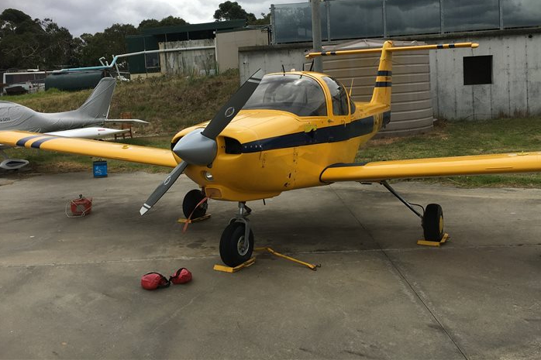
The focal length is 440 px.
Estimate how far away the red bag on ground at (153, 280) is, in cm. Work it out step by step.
Endpoints: (141, 286), (169, 279)
Real size: about 29.0 cm
Size in pixels = sqrt((169 - 141)^2 + (286 - 279)^2) = 29 px
Depth = focal length * real size / size in pixels = 440 * 29.0 / 29 = 440.0 cm
